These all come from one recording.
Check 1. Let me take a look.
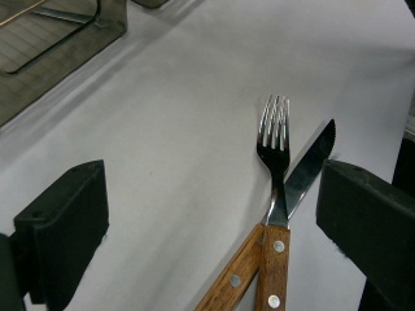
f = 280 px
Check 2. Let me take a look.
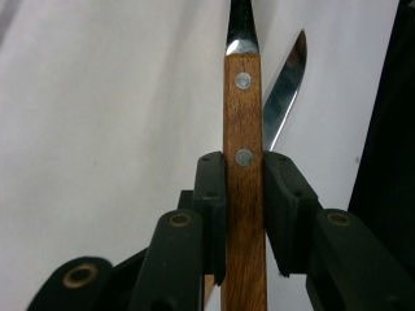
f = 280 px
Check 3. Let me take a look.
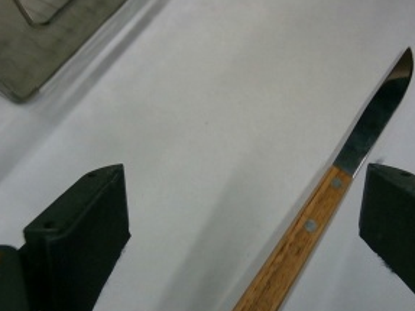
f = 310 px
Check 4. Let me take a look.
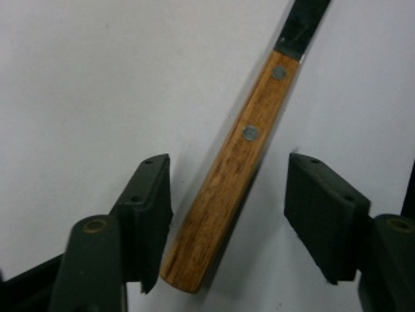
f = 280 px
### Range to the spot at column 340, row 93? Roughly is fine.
5 inches

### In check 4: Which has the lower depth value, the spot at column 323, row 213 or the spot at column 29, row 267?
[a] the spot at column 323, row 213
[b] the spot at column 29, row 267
a

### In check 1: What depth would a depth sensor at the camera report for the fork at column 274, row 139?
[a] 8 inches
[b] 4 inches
a

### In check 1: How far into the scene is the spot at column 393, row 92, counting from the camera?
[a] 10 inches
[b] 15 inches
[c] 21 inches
a

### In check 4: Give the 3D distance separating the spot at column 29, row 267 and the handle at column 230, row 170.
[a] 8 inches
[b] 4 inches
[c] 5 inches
b

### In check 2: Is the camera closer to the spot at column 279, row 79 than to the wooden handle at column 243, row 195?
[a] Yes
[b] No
b

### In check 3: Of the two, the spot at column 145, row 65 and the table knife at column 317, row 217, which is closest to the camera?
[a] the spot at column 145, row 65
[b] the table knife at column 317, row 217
b

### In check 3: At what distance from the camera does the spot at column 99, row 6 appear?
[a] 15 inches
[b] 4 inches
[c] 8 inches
c

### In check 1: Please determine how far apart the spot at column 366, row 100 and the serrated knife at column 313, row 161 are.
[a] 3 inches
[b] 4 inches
b

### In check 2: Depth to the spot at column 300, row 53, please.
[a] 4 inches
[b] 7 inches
b

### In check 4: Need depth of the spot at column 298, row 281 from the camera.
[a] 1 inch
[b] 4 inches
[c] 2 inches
b

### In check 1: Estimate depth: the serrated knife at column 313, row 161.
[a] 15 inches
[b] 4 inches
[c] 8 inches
c

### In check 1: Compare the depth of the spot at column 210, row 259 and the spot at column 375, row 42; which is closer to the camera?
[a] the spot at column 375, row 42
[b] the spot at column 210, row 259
b

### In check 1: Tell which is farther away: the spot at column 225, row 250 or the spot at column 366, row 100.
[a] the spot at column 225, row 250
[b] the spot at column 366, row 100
b

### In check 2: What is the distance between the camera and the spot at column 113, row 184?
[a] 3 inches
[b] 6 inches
b

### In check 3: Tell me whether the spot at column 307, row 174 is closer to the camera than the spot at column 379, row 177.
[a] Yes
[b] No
b

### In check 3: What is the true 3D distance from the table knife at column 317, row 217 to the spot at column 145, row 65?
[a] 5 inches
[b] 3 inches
a

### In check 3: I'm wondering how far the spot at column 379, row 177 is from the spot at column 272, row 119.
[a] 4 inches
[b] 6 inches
a

